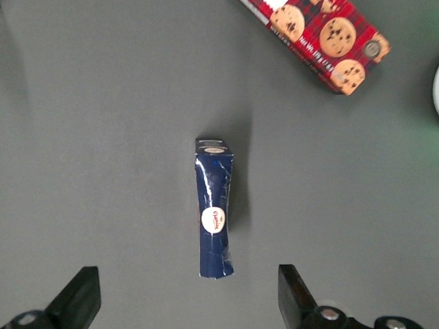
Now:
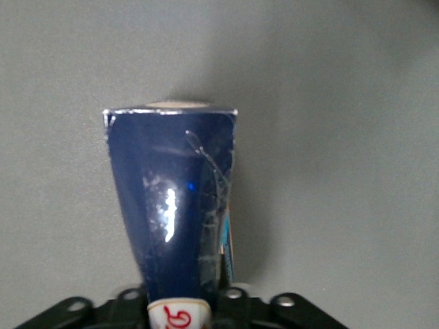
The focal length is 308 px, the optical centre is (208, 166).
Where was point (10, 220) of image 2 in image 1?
[116, 206]
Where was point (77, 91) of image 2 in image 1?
[148, 137]
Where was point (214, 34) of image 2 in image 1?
[214, 104]
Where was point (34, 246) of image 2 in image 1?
[129, 219]
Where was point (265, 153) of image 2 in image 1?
[245, 160]
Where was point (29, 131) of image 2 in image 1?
[125, 159]
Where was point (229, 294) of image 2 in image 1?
on the gripper
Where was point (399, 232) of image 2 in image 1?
[320, 195]
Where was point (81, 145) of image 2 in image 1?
[151, 164]
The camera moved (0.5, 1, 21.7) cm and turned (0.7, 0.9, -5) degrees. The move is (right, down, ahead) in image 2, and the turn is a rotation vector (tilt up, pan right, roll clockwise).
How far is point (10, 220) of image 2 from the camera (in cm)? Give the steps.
In image 1: (116, 206)
Lens distortion: small
With the camera's turn undone = (116, 206) rotated by (-0.7, -0.9, 5) degrees = (107, 202)
Shift in x = 107 - 10 = 97 px
Pixels from centre = 107 - 208 = -101 px
Depth = (focal length × move right - pixels from centre × move ahead) / shift = (308 × 0.5 - (-101) × 21.7) / 97 = (154 - (-2191.7)) / 97 = 2345.7 / 97 = 24.2 cm
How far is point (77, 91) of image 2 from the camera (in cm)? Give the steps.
In image 1: (148, 137)
Lens distortion: small
With the camera's turn undone = (148, 137) rotated by (-0.7, -0.9, 5) degrees = (146, 135)
Shift in x = 146 - 77 = 69 px
Pixels from centre = 146 - 208 = -62 px
Depth = (focal length × move right - pixels from centre × move ahead) / shift = (308 × 0.5 - (-62) × 21.7) / 69 = (154 - (-1345.4)) / 69 = 1499.4 / 69 = 21.7 cm
